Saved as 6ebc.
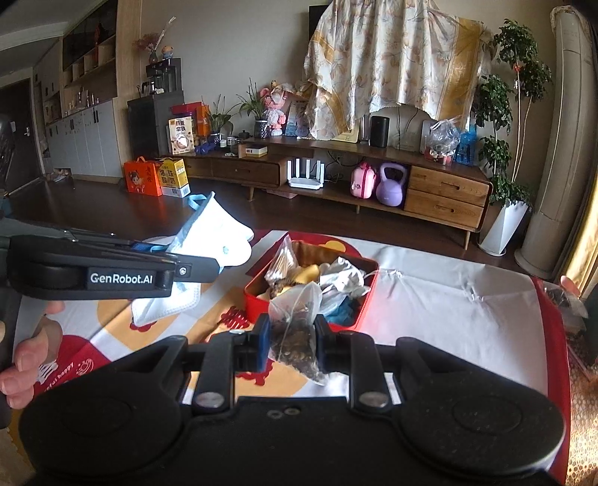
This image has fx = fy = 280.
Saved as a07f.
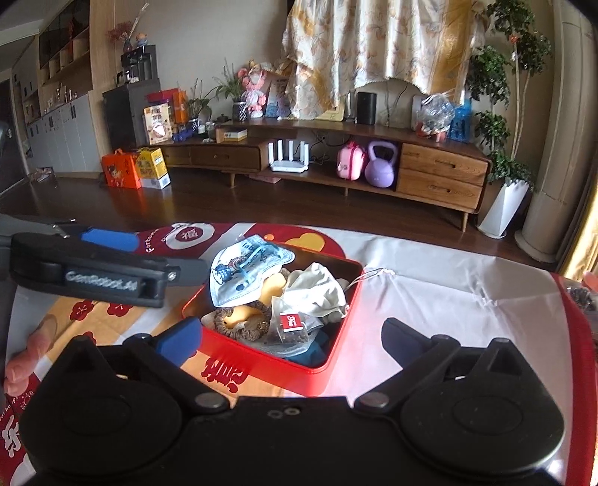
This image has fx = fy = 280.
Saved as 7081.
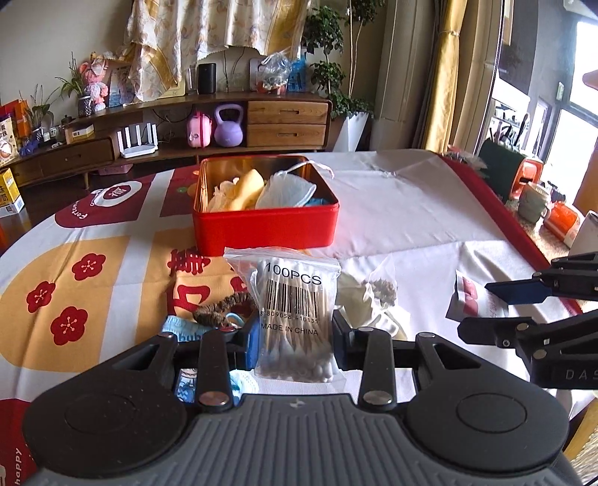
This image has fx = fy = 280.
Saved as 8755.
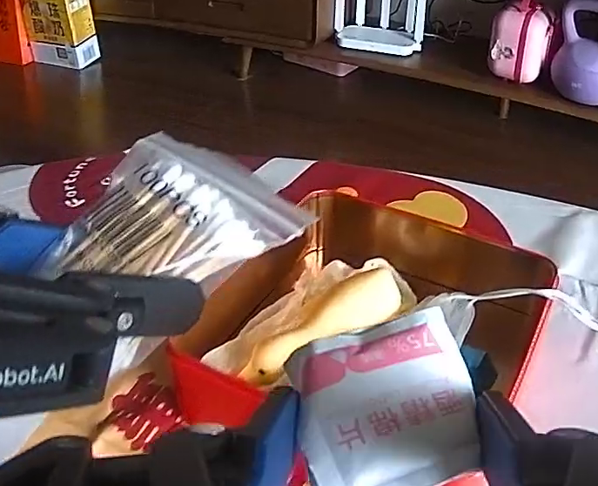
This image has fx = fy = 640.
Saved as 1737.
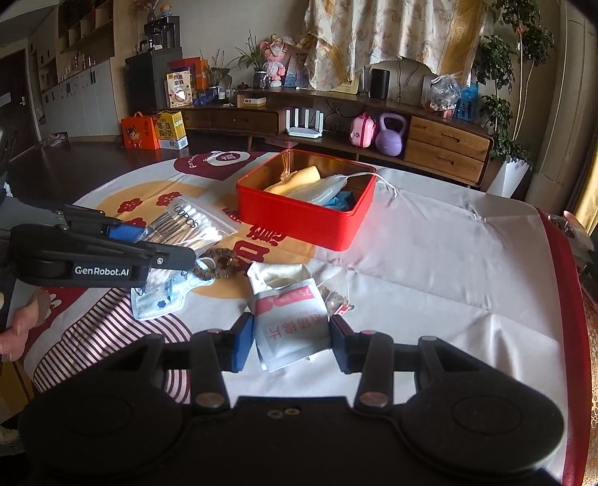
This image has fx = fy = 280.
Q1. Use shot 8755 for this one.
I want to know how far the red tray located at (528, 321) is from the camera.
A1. It's 0.36 m away.

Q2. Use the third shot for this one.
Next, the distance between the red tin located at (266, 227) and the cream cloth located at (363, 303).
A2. It comes to 0.14 m.

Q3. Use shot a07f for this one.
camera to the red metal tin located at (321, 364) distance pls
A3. It's roughly 0.26 m from the lens.

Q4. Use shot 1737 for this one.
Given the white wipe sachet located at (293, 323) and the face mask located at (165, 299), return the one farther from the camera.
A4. The farther one is the face mask.

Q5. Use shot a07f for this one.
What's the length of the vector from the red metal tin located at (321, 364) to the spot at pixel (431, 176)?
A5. Looks like 1.38 m.

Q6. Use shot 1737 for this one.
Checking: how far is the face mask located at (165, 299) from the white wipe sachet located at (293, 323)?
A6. Somewhere around 0.21 m.

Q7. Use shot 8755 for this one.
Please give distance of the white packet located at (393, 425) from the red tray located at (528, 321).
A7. 0.25 m or so.

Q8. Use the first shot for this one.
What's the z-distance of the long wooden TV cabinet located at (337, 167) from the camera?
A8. Roughly 1.94 m.

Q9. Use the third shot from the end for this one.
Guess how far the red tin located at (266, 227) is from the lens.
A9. 0.33 m, roughly.

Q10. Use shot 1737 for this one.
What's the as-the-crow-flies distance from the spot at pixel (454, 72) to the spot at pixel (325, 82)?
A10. Around 0.86 m.

